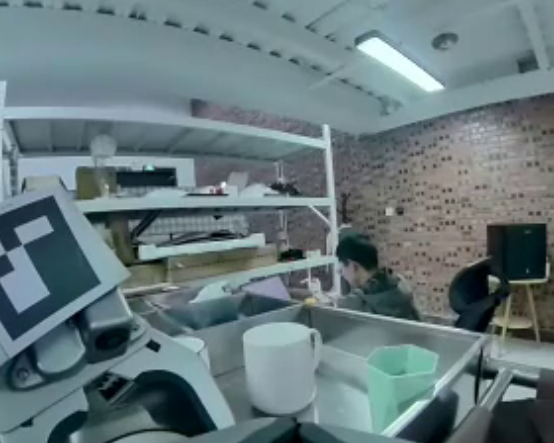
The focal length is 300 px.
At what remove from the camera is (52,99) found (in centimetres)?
313.6

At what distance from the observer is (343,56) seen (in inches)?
100.17

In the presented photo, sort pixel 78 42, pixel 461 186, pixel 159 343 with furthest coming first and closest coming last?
pixel 461 186, pixel 78 42, pixel 159 343

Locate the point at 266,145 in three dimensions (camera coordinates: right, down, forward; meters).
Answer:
(-0.074, -0.511, 2.007)

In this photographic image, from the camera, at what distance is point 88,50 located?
1.735 metres

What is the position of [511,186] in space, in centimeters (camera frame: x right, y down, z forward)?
(230.7, -42.9, 250.4)

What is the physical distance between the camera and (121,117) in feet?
4.284

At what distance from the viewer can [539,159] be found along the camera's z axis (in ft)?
7.545

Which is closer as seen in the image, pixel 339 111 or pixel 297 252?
pixel 297 252

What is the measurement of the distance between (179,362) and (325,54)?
9.027 feet

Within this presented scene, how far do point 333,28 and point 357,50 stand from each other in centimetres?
42.7

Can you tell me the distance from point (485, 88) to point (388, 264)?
2290 millimetres

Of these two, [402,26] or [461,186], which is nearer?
[402,26]

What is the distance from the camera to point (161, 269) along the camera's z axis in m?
1.410

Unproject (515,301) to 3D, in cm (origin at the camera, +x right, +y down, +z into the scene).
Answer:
(232.1, 70.0, 231.8)

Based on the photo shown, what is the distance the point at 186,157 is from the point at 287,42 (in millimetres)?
1165

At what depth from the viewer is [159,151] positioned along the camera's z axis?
1936mm

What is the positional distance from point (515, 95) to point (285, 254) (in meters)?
2.739

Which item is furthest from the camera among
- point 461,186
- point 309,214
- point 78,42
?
point 309,214

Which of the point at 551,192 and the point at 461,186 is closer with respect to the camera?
the point at 551,192

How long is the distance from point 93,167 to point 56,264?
161.7cm

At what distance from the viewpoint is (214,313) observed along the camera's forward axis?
0.649 metres

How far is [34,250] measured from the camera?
11.4cm
